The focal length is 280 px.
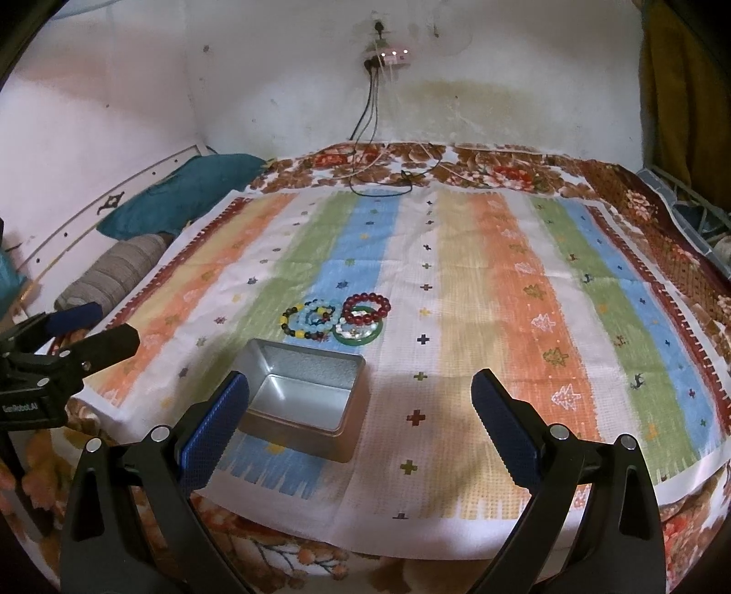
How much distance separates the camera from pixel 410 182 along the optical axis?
82.5 centimetres

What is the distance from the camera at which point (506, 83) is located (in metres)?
0.707

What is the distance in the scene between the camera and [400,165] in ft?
3.005

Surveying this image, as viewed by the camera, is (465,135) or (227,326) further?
(465,135)

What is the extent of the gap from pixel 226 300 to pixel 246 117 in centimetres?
102.1

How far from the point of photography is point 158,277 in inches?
22.82

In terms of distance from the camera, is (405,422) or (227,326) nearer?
(405,422)

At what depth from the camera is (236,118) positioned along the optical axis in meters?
1.005

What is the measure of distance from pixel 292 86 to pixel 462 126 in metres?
0.700

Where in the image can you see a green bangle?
(371, 337)

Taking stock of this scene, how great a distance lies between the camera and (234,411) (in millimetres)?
92

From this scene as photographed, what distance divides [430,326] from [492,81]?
3.199 feet

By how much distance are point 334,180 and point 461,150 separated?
1.562 ft

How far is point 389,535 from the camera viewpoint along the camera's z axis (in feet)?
0.556

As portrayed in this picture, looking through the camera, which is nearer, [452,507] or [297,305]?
[452,507]

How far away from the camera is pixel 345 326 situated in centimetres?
40.5

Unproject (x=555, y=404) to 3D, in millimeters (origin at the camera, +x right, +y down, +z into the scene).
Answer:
(224, 124, 259)

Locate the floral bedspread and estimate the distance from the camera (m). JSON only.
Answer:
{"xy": [503, 174], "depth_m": 0.792}

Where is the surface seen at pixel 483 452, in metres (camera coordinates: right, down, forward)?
(0.119, 0.155, 0.234)
